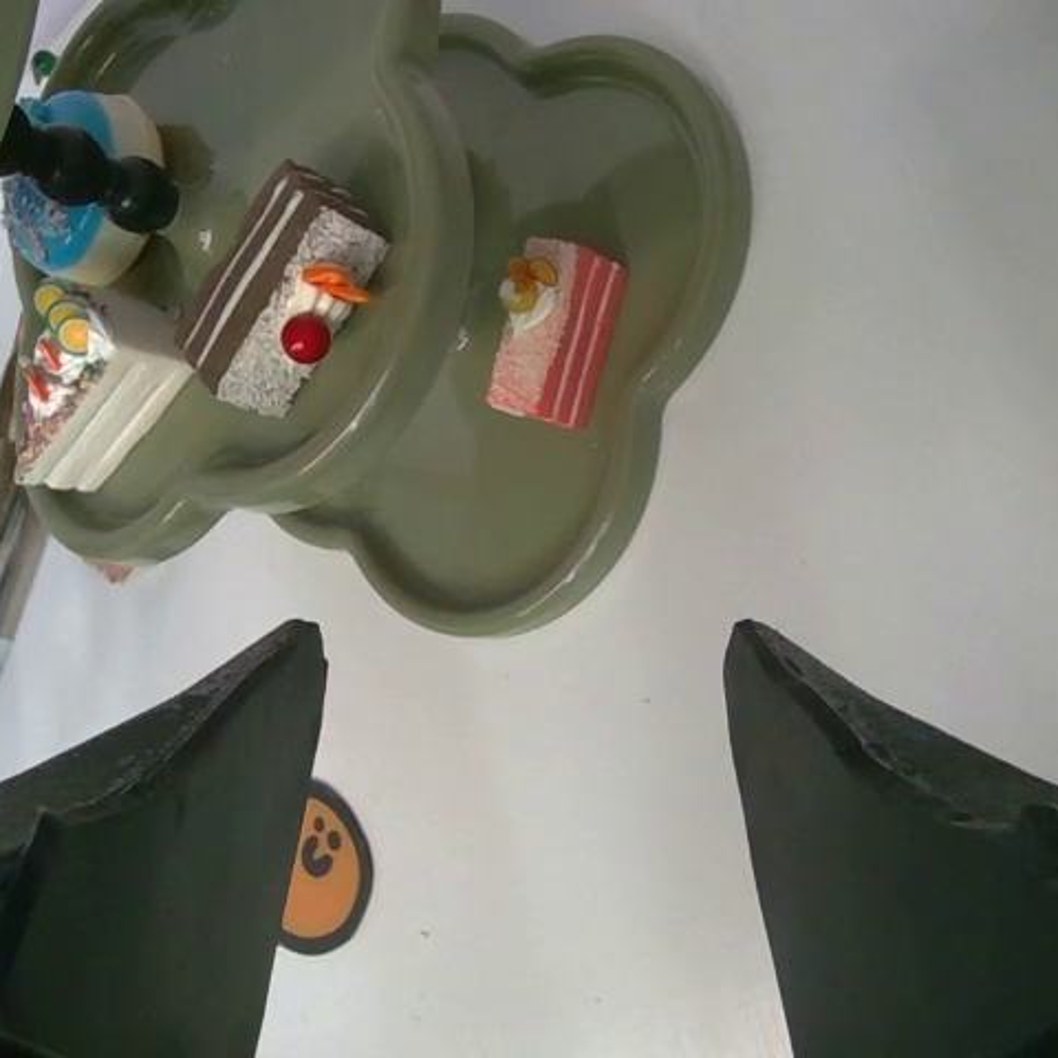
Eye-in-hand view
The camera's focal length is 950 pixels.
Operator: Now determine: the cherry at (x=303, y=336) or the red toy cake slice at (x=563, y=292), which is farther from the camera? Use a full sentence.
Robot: Between the cherry at (x=303, y=336) and the red toy cake slice at (x=563, y=292), the more distant from the lens is the red toy cake slice.
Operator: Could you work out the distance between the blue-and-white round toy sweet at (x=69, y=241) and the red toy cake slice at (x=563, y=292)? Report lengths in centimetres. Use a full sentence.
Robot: distance from the blue-and-white round toy sweet at (x=69, y=241) to the red toy cake slice at (x=563, y=292) is roughly 17.0 centimetres
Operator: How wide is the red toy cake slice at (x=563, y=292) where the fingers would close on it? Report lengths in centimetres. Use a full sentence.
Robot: The estimated width of the red toy cake slice at (x=563, y=292) is 4.0 centimetres.
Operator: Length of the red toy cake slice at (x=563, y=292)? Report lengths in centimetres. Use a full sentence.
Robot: The maximum extent of the red toy cake slice at (x=563, y=292) is roughly 6.5 centimetres.
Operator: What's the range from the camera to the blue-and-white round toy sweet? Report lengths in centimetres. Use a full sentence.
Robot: The blue-and-white round toy sweet has a depth from the camera of 31.8 centimetres.
